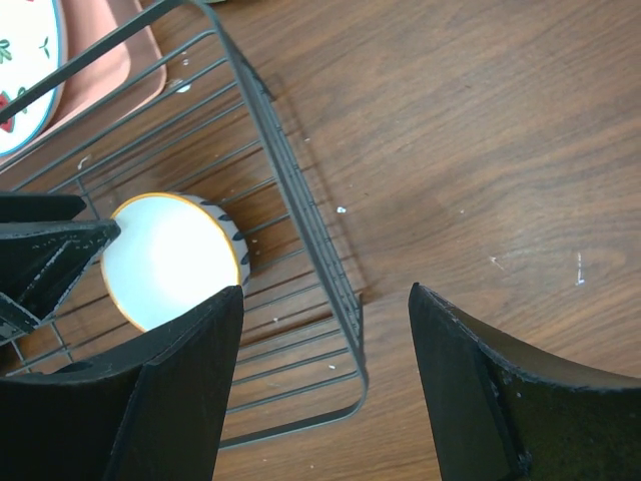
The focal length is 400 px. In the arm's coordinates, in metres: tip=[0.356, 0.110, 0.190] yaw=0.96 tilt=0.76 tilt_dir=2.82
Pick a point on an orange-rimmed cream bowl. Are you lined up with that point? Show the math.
Orange-rimmed cream bowl: at (178, 251)
Where the gripper would land, going straight down: (384, 236)
Offset right in the image ≈ -0.134 m
Offset up in the image ≈ -0.004 m
Image right, in the arm's axes = (cos(yaw), sin(yaw)) = (cos(0.96), sin(0.96)) = (0.574, 0.819)
Image up, in the arm's axes = (-sin(yaw), cos(yaw)) = (-0.819, 0.574)
Move = offset right · image right + offset up · image up = -0.134 · (0.574, 0.819) + (-0.004) · (-0.819, 0.574) = (-0.074, -0.112) m
New position = tip + move = (0.356, 0.110) + (-0.074, -0.112) = (0.282, -0.002) m
Length of the move = √((-0.074)² + (-0.112)²) = 0.134 m
Lined up (within 0.02 m)? 0.134 ≥ 0.02, so no
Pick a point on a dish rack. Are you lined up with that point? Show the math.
Dish rack: at (301, 345)
Where the gripper would land, going straight down: (384, 236)
Offset right in the image ≈ -0.072 m
Offset up in the image ≈ -0.100 m
Image right, in the arm's axes = (cos(yaw), sin(yaw)) = (cos(0.96), sin(0.96)) = (0.574, 0.819)
Image up, in the arm's axes = (-sin(yaw), cos(yaw)) = (-0.819, 0.574)
Move = offset right · image right + offset up · image up = -0.072 · (0.574, 0.819) + (-0.100) · (-0.819, 0.574) = (0.041, -0.116) m
New position = tip + move = (0.356, 0.110) + (0.041, -0.116) = (0.397, -0.006) m
Length of the move = √(0.041² + (-0.116)²) = 0.123 m
Lined up (within 0.02 m)? 0.123 ≥ 0.02, so no
